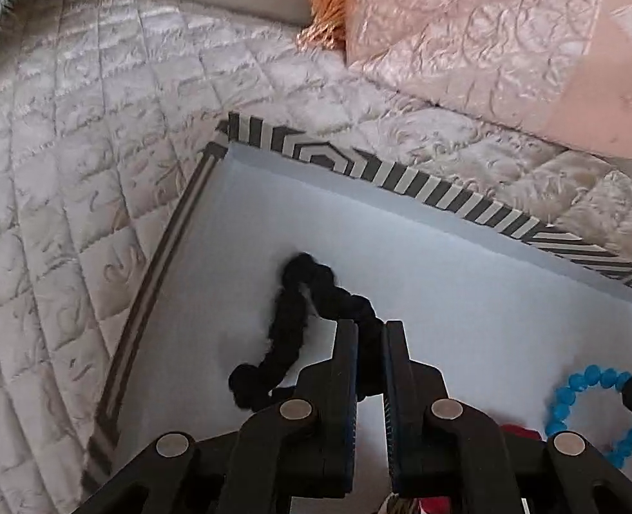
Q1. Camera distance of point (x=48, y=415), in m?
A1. 0.136 m

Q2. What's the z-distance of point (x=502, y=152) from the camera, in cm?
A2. 22.5 cm

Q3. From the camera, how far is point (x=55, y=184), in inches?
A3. 6.8 in

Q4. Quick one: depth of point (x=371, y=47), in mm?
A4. 215 mm

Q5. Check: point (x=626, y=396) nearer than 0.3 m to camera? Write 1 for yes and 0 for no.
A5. 1

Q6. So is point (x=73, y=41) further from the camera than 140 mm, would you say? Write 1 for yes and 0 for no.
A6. 1

